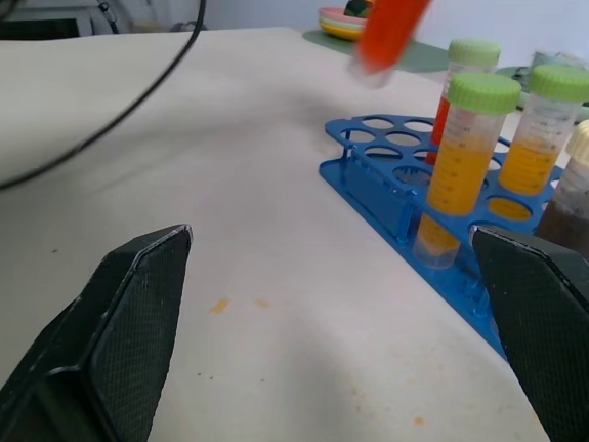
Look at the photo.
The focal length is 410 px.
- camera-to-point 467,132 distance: 8.2 inches
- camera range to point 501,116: 7.9 inches
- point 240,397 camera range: 7.2 inches
